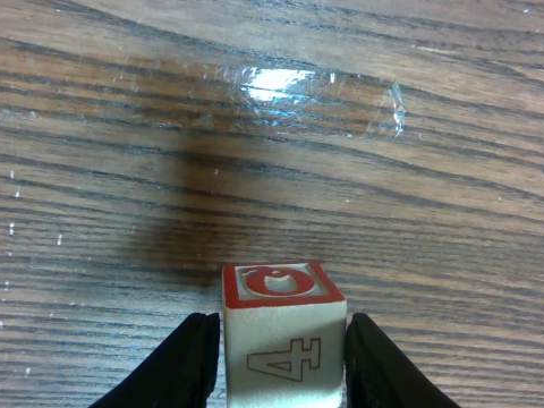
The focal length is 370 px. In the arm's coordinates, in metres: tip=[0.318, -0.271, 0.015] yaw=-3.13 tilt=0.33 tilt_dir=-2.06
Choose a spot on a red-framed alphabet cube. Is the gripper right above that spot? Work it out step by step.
Red-framed alphabet cube: pixel (282, 297)
Going straight down, the gripper lands at: (266, 335)
Gap right in the image ~ 0.002 m
Gap up in the image ~ 0.014 m
Image right, in the arm's axes = (cos(yaw), sin(yaw)) = (cos(-3.13), sin(-3.13)) = (-1.000, -0.012)
Image up, in the arm's axes = (-sin(yaw), cos(yaw)) = (0.012, -1.000)
Move = gap right * image right + gap up * image up = 0.002 * (-1.000, -0.012) + 0.014 * (0.012, -1.000) = (-0.002, -0.014) m
Goal = tip + move = (0.318, -0.271) + (-0.002, -0.014) = (0.316, -0.285) m
Distance to move = sqrt((-0.002)**2 + (-0.014)**2) = 0.014 m
Lined up (within 0.02 m)? 0.014 < 0.02, so yes
